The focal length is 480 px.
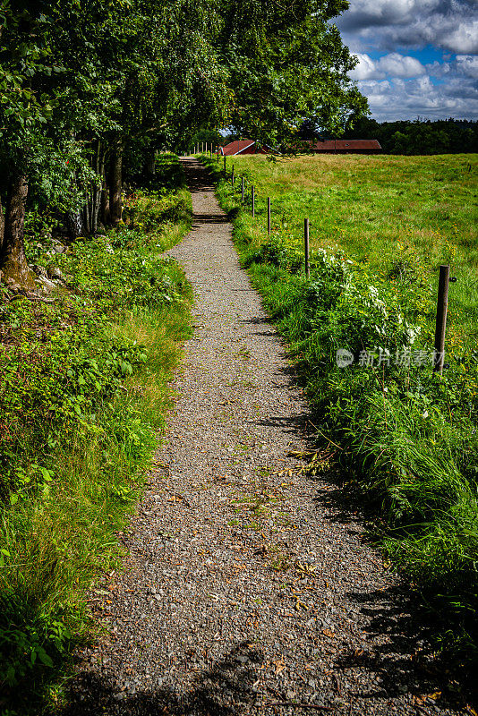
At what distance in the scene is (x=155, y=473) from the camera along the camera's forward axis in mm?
4688

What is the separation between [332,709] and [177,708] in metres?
0.81

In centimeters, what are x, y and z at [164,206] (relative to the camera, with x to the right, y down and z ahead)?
(-349, -707, 2234)

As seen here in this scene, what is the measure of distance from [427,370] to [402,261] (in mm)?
6954

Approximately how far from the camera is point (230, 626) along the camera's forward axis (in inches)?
119

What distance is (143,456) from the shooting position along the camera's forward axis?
4.78 meters

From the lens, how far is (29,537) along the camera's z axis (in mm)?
3381

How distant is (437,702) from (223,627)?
125cm

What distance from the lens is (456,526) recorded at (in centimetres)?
340

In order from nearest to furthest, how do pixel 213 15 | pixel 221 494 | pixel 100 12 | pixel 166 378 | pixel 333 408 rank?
pixel 221 494 < pixel 333 408 < pixel 166 378 < pixel 100 12 < pixel 213 15

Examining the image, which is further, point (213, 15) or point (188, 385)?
point (213, 15)

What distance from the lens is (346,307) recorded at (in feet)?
24.0

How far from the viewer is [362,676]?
2.67m

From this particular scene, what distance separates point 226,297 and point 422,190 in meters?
24.1

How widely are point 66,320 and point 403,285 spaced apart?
6669 millimetres

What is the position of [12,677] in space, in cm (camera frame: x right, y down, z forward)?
(-113, 159, 238)

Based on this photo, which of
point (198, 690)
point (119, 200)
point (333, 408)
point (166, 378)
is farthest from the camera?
point (119, 200)

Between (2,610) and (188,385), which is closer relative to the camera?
(2,610)

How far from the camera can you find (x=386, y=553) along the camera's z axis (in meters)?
3.59

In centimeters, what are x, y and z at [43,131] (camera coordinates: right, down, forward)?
(-386, -448, 946)

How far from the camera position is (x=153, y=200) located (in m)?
23.8

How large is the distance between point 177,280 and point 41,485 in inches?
304

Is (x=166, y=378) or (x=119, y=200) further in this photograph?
(x=119, y=200)
